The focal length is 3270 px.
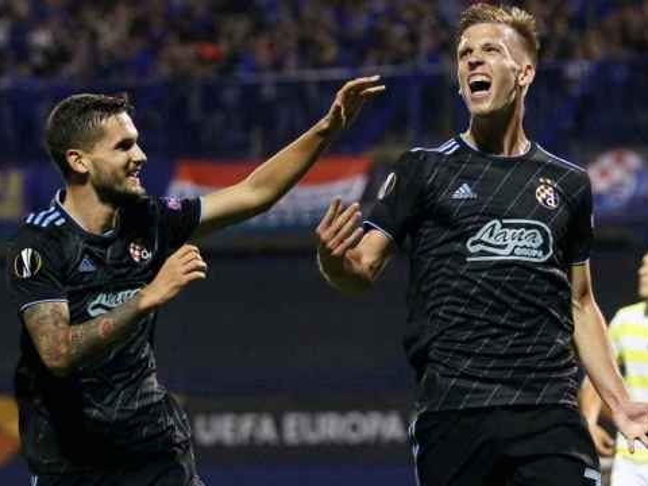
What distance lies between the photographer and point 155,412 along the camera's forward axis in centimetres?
1100

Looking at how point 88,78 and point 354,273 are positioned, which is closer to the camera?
point 354,273

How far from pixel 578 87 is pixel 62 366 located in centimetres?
2162

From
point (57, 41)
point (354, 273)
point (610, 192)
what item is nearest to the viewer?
point (354, 273)

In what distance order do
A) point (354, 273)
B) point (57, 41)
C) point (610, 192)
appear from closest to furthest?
1. point (354, 273)
2. point (610, 192)
3. point (57, 41)

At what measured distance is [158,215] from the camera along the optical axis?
11.5 m

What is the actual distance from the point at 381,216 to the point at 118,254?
2.96ft

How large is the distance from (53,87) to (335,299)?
370cm

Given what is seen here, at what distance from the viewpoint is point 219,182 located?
32.9 m

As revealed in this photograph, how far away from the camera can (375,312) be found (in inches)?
1311

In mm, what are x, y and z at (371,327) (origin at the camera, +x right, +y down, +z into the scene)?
(488, 860, 33310)

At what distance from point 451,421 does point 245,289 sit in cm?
2327

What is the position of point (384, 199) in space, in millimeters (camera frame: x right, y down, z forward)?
(205, -150, 11155)

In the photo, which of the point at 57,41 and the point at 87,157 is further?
the point at 57,41

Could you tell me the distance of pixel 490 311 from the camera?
428 inches

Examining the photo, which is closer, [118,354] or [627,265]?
[118,354]

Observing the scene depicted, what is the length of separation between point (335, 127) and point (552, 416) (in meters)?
1.51

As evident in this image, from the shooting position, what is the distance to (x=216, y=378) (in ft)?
111

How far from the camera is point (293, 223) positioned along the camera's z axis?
3331cm

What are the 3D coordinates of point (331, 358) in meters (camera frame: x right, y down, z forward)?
(0.08, 1.17, 33.25)

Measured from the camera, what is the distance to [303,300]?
33.7 m

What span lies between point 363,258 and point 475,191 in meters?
0.50

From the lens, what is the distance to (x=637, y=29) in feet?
108
